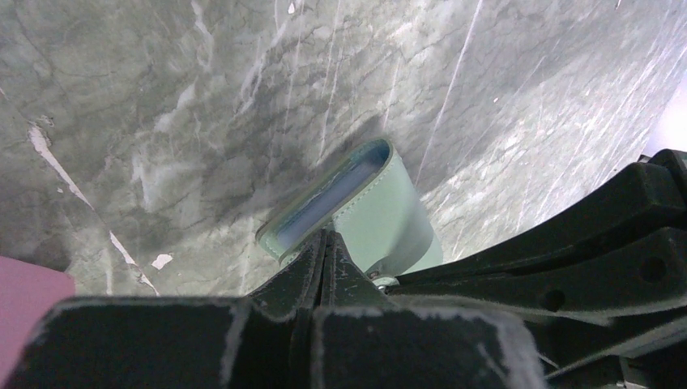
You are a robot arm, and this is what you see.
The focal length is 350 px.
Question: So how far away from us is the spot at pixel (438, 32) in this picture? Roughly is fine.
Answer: 0.16 meters

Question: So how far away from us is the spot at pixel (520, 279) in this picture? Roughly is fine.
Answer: 0.14 meters

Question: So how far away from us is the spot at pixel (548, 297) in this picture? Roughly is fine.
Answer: 0.13 meters

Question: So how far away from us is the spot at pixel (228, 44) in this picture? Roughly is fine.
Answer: 0.11 meters

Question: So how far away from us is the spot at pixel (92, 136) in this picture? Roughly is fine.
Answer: 0.10 meters

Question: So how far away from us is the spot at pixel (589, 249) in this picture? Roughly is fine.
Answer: 0.13 meters

